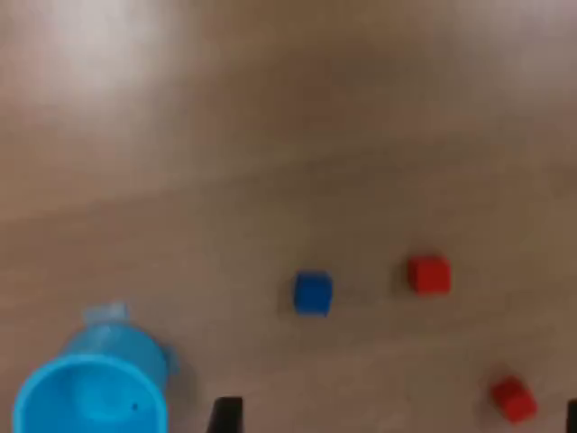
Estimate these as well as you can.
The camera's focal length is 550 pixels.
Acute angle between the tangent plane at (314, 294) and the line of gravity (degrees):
73
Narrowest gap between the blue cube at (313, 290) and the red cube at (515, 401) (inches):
6.6
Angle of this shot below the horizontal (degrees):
77
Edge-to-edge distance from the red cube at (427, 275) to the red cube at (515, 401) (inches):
4.2
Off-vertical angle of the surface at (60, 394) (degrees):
14
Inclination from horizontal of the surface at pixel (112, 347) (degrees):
81
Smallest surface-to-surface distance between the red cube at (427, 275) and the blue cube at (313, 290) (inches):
2.5
